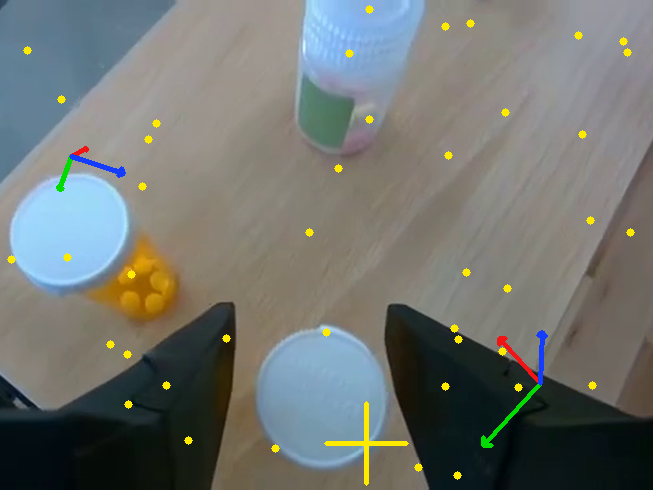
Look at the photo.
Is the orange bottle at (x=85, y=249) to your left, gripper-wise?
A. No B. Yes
B
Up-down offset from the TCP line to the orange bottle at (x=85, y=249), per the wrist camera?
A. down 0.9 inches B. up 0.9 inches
B
